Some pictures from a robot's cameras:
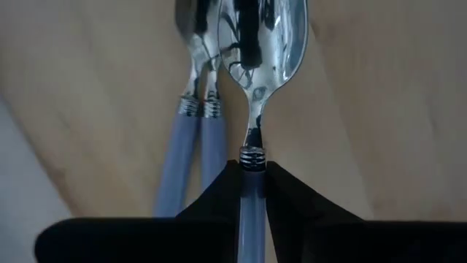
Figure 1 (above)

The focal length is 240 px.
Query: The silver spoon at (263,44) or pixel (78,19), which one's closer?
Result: the silver spoon at (263,44)
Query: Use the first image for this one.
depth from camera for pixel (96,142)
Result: 141 mm
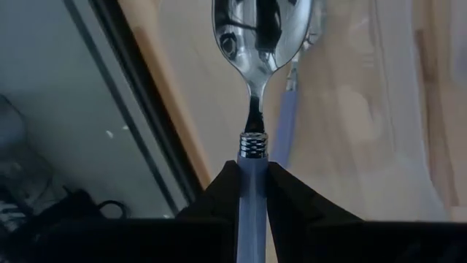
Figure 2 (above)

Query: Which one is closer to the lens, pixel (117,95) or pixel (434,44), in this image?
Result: pixel (434,44)
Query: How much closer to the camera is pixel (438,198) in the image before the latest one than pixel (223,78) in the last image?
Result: 83 mm
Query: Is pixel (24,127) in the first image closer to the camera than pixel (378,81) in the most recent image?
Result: yes
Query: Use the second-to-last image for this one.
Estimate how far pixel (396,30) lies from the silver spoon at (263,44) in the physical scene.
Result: 84 mm
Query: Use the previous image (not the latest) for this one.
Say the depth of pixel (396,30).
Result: 123 mm
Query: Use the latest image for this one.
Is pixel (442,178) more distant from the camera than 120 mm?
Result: yes
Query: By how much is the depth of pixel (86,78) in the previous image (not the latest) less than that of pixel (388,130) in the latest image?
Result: 60 mm
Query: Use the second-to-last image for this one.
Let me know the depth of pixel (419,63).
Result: 127 mm
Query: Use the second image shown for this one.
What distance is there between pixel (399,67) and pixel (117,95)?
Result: 282 mm
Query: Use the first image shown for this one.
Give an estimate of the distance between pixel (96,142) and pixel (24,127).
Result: 44 mm
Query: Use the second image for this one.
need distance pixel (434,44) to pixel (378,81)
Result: 40 mm
